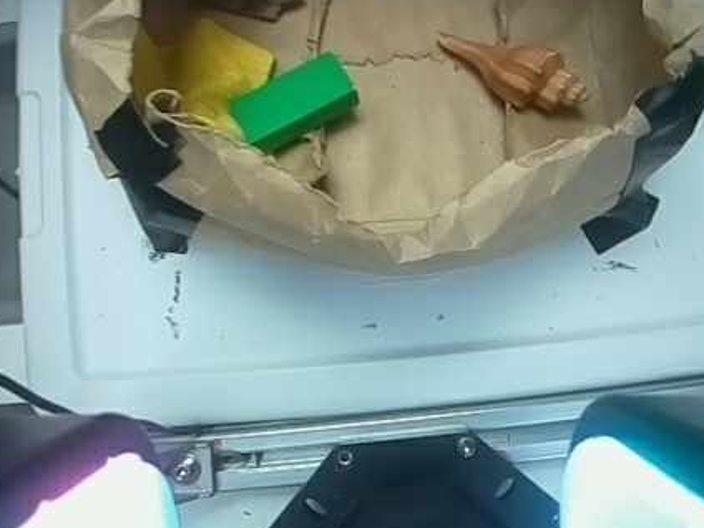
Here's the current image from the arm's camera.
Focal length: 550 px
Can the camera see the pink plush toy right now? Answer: No.
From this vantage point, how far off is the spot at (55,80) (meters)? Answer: Around 0.307 meters.
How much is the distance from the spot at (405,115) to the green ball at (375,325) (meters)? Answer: Not in the image.
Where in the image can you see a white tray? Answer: (422,331)
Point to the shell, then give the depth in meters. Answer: (520,72), 0.271 meters
